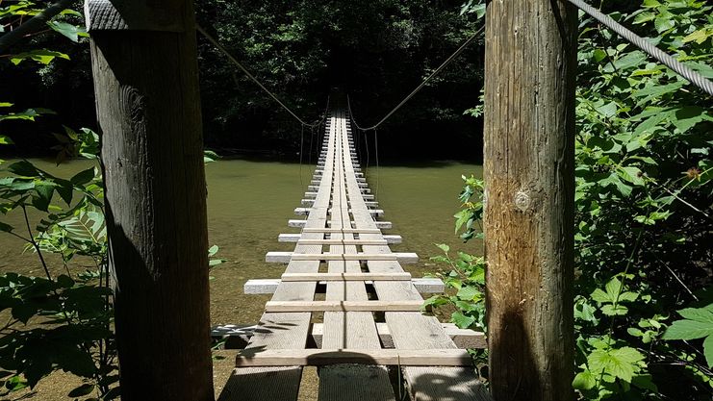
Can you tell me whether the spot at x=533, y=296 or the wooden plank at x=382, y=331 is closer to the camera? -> spot at x=533, y=296
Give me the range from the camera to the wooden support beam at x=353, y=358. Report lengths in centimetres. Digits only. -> 272.2
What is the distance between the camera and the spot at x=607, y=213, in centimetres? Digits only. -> 291.5
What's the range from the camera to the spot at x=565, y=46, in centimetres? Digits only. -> 205.6
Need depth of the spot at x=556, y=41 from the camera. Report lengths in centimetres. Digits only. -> 204.8
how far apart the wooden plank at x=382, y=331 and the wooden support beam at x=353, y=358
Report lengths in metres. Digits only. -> 0.411
